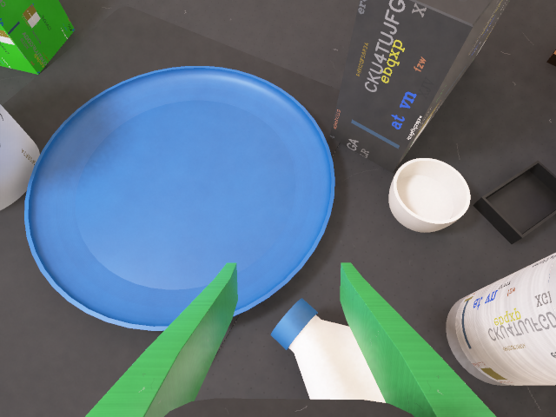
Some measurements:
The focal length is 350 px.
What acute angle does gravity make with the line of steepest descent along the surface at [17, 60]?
0°.
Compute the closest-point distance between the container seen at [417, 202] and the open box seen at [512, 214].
0.016 meters.
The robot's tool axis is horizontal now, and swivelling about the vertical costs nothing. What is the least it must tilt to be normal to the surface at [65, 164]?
73°.
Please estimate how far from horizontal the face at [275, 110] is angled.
18°.
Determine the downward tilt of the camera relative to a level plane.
63°.
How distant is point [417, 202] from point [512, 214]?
0.079 meters.
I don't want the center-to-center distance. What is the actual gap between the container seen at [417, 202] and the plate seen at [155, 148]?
0.045 meters.
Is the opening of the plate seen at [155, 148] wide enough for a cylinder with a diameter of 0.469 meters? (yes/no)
No.
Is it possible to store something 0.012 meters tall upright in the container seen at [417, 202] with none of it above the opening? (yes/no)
Yes.
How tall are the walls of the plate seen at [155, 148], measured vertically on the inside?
0.014 meters.
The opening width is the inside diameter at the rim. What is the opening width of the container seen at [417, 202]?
0.054 meters.
